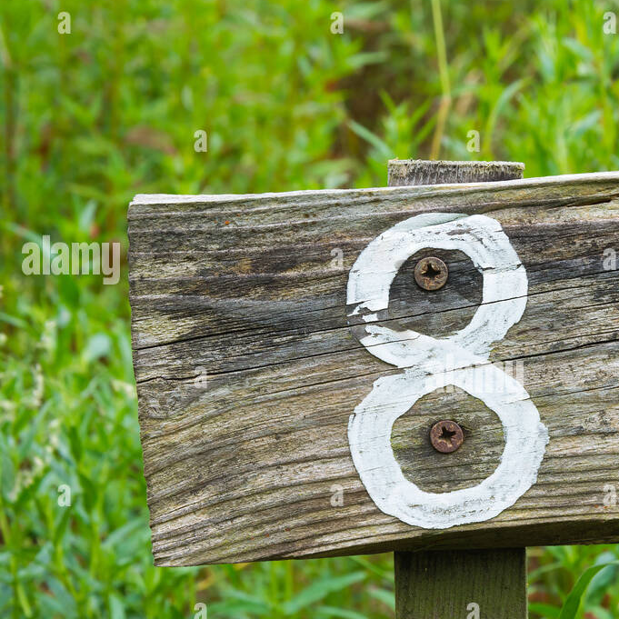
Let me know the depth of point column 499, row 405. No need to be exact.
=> 412 millimeters or so.
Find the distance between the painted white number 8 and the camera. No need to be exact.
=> I'd say 413 millimeters.
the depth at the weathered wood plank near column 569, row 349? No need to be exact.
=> Around 410 millimeters.
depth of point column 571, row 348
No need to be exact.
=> Estimated at 410 millimeters.
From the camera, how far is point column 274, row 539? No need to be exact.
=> About 415 millimeters from the camera.
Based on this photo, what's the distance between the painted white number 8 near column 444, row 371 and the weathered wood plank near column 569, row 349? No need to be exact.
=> About 37 millimeters, straight-line.
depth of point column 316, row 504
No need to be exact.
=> 415 millimeters from the camera.
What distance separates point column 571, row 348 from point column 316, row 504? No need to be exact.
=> Close to 86 millimeters.
